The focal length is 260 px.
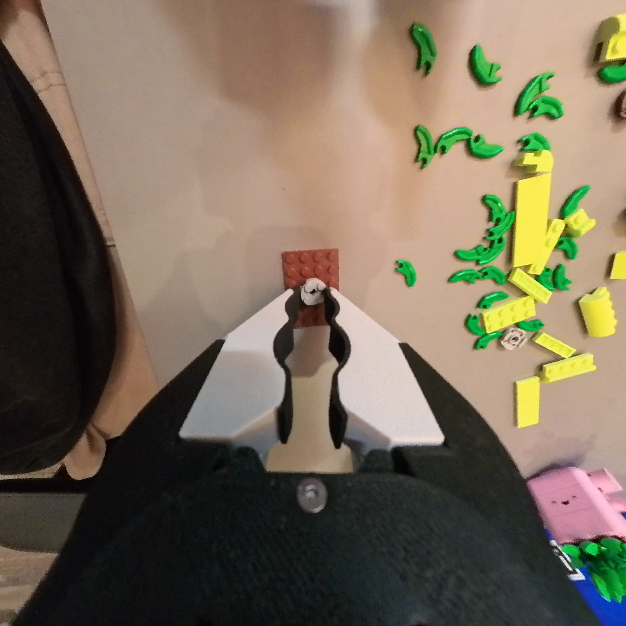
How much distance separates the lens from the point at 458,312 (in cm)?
17.4

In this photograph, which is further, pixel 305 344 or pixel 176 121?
pixel 305 344

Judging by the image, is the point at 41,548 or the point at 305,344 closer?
the point at 305,344

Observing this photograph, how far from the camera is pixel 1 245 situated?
0.11 metres

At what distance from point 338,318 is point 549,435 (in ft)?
0.82

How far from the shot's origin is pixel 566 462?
24.2 cm

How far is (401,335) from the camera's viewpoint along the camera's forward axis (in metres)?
0.18

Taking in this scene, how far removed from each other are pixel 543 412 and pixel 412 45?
10.49 inches

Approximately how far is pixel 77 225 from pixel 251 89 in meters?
0.11

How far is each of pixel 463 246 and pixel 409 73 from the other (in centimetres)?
9.2

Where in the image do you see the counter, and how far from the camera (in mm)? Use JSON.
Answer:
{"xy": [210, 169], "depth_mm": 134}

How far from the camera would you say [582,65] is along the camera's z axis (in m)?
0.12

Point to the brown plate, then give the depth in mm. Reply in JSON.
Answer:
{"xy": [311, 267], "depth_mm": 154}

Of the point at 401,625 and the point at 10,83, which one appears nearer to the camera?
the point at 401,625

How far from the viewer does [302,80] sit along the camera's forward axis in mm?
121

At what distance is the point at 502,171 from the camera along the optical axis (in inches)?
5.57

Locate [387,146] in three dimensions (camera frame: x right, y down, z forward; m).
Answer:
(0.038, -0.085, 0.134)

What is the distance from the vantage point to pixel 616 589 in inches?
6.98

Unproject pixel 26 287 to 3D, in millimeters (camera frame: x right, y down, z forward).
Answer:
(-136, -12, 125)
